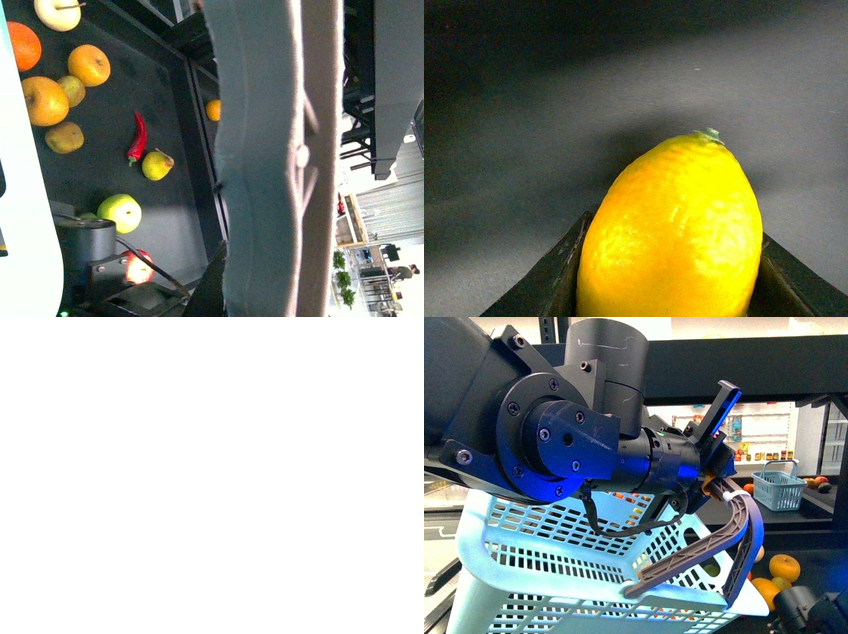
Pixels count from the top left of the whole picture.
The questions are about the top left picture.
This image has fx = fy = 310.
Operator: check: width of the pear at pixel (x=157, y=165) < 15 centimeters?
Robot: Yes
